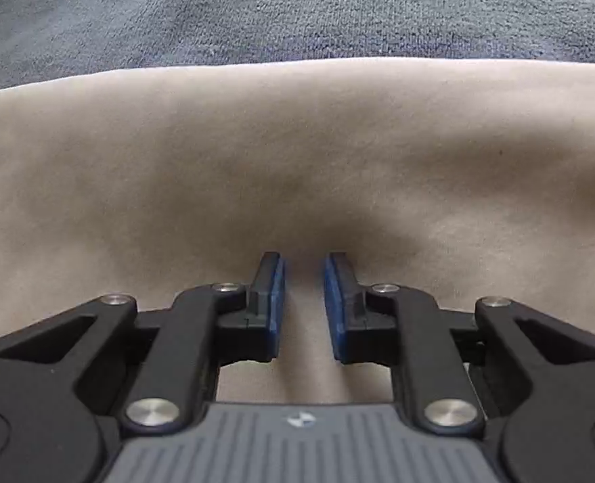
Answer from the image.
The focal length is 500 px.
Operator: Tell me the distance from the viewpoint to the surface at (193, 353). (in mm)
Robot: 76
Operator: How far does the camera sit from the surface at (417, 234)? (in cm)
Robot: 15.3
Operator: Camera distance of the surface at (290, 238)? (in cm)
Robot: 16.2
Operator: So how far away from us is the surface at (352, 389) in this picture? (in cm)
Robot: 14.5
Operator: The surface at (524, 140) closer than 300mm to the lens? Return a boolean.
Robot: True
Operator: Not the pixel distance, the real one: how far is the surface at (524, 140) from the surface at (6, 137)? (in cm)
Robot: 21.1
